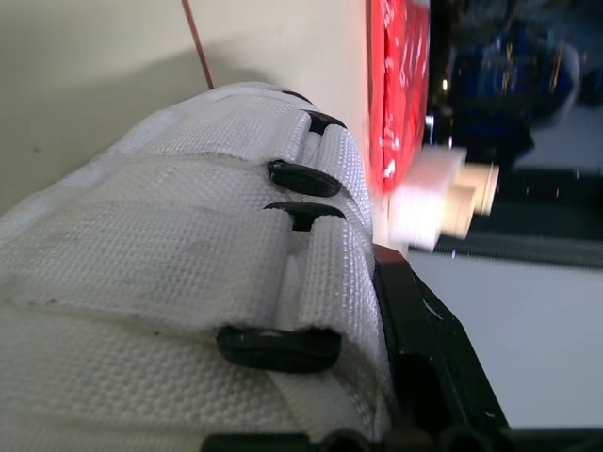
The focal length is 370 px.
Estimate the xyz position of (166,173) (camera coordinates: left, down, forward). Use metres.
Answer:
(0.027, -0.011, 0.071)

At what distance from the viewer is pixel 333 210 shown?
0.070 metres

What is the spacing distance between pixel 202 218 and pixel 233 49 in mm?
93

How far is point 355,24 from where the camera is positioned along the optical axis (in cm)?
22.8

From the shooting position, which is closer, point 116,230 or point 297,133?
point 116,230

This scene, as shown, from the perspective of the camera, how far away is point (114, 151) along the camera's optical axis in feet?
0.281

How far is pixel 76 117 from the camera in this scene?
8.4 centimetres

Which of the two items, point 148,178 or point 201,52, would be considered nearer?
point 148,178

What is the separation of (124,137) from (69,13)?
28mm

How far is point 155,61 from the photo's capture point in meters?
0.101

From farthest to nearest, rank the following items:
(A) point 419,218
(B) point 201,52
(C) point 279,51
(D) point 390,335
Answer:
1. (A) point 419,218
2. (C) point 279,51
3. (B) point 201,52
4. (D) point 390,335

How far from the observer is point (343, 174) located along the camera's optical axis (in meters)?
0.082

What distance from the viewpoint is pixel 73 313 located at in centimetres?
5.4

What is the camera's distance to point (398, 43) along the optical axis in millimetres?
250

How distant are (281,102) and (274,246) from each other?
54 millimetres

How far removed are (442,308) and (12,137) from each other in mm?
91

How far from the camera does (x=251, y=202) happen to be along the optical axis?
0.223 feet

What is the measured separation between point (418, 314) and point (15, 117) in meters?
0.086

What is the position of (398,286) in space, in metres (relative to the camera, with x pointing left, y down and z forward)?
(-0.017, 0.011, 0.068)

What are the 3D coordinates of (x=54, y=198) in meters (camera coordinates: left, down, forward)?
(0.050, -0.006, 0.072)

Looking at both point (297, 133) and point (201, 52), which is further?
point (201, 52)

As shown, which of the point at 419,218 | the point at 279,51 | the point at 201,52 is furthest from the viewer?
the point at 419,218

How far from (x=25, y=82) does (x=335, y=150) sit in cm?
6.6
